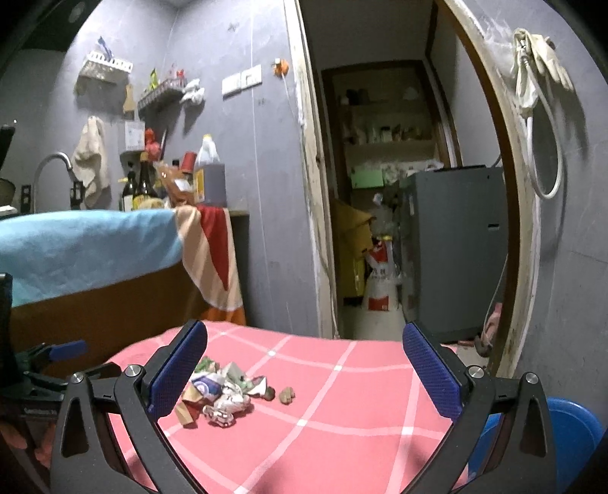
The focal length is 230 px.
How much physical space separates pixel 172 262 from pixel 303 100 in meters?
0.618

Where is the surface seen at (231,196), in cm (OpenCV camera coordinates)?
(-23.9, -19.4, 76.3)

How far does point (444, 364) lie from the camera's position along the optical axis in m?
0.068

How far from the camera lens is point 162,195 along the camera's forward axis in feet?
2.204

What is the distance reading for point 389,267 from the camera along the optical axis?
150.7cm

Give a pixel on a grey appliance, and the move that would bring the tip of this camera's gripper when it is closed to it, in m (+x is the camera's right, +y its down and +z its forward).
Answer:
[456, 246], offset (0.683, -0.065, 0.741)

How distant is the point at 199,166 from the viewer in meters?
0.608

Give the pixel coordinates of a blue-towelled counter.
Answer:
[75,243]

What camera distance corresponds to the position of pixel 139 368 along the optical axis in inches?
2.46

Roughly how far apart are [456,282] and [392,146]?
4.238ft

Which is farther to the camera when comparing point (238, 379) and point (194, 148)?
point (194, 148)

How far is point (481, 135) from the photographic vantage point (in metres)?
0.900

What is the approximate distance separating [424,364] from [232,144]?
32.76 inches

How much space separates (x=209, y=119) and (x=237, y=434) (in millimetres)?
950

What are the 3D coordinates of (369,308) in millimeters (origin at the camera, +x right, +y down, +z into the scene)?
(483, 393, 1579)

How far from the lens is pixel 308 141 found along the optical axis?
2.171 feet

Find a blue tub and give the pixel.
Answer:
(570,429)

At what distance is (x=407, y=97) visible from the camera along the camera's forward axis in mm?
1522

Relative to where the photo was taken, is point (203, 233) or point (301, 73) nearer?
point (203, 233)

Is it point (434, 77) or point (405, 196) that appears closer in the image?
point (405, 196)
